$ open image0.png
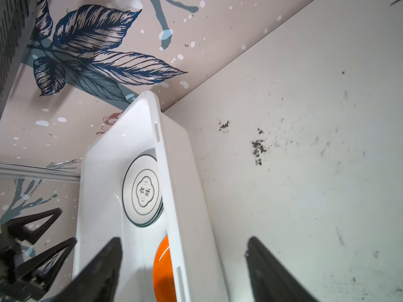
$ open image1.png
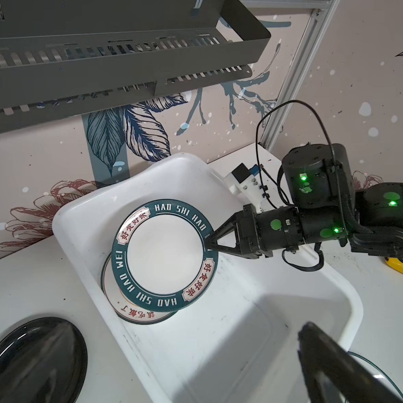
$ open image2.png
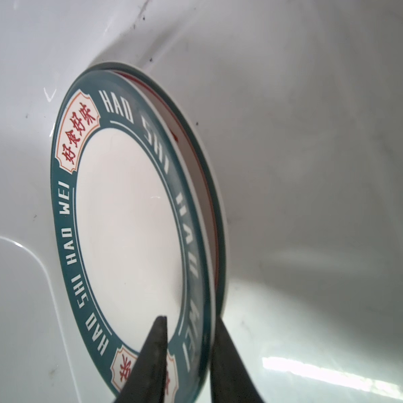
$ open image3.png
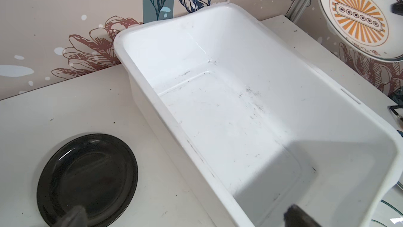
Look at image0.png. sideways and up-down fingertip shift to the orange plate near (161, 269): left by 2 inches, down by 12 inches
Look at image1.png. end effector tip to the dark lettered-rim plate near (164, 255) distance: 12 inches
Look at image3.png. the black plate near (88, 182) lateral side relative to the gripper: left
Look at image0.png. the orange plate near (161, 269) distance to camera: 15 inches
